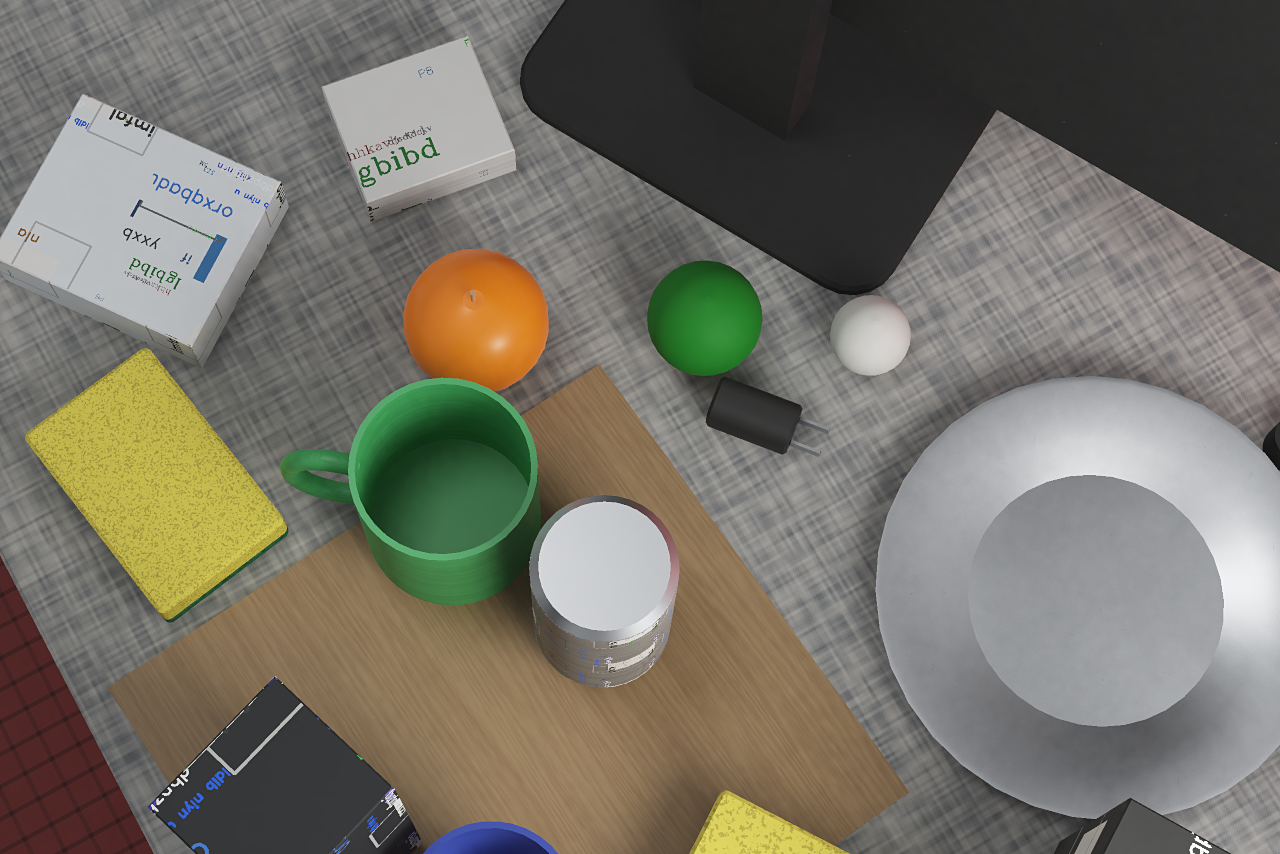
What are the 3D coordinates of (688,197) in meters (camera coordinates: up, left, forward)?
(0.116, -0.025, 1.251)

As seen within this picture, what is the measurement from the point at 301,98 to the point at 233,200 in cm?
8.3

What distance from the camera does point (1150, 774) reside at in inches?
46.12

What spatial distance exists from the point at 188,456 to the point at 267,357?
2.82 inches

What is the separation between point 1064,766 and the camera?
1.172 meters

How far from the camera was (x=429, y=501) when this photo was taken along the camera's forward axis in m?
1.208

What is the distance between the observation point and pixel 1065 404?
1.219 m

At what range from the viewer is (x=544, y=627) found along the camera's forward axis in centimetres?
111.3

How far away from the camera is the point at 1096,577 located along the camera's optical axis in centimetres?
120.7

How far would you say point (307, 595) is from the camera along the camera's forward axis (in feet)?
3.929

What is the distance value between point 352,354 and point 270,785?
1.010ft

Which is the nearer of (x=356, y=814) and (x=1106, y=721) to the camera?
(x=356, y=814)

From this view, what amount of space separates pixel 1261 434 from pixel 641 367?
0.312 metres

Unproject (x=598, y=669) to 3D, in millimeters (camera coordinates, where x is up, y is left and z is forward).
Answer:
(-112, 19, 1139)

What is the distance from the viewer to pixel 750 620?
119.9 centimetres

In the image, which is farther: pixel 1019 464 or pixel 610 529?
pixel 1019 464

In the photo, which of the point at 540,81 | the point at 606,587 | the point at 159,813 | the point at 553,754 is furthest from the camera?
the point at 540,81
